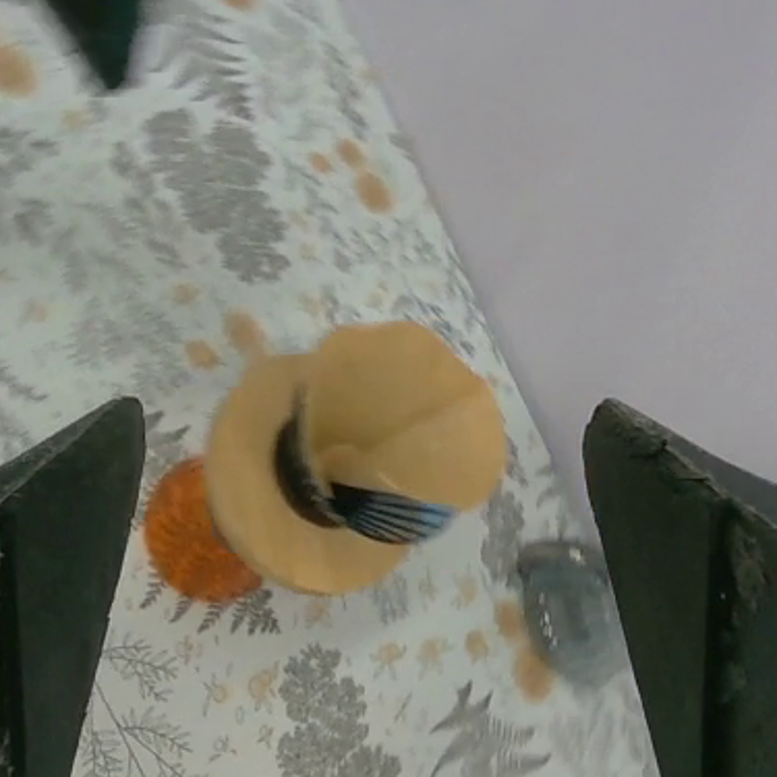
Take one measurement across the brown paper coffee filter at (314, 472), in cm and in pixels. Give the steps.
Actual size ≈ 13.2 cm
Edges: (227, 539), (459, 362)
Size in pixels = √((459 − 227)² + (539 − 362)²) = 292 px
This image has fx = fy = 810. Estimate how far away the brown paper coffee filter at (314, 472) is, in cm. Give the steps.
Distance = focal length × actual size ÷ size in pixels = 810 × 13.2 ÷ 292 = 36.6 cm
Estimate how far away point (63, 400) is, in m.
0.483
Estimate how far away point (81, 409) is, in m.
0.488
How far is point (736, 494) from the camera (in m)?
0.097
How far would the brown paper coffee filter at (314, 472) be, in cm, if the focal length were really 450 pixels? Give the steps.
Distance = focal length × actual size ÷ size in pixels = 450 × 13.2 ÷ 292 = 20.3 cm
